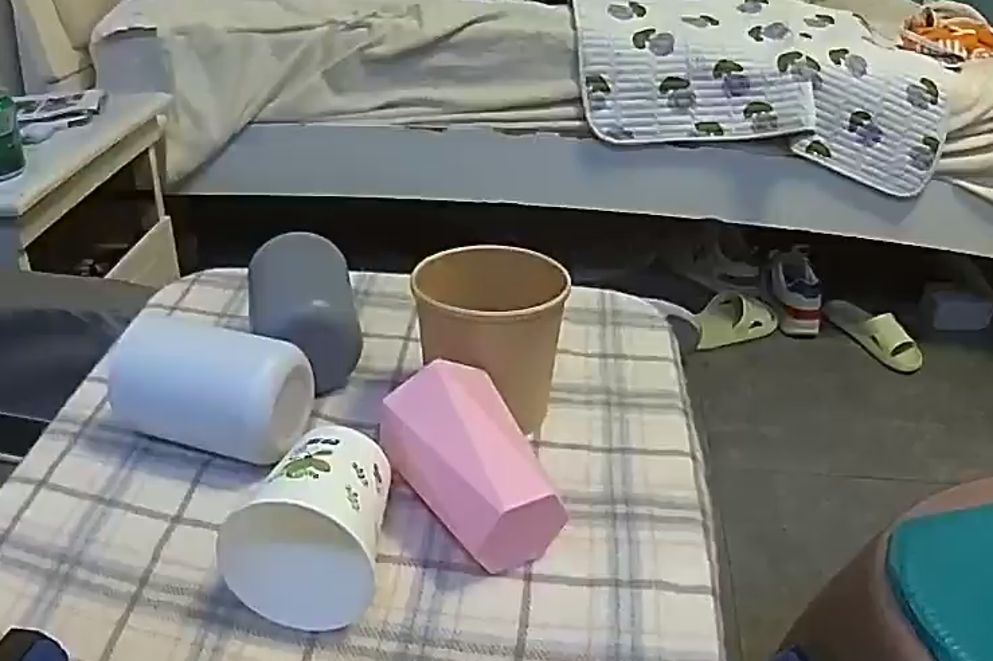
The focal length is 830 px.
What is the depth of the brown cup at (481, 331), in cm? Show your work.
True size ≈ 7.8 cm
Endpoints: (418, 319), (556, 347)
Size in pixels = √((556 − 418)² + (347 − 319)²) = 141 px
Distance from the camera = focal length × true size / size in pixels = 830 × 7.8 / 141 = 45.9 cm
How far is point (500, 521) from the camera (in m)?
0.371
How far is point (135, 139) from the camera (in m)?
1.260
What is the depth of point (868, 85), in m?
1.179
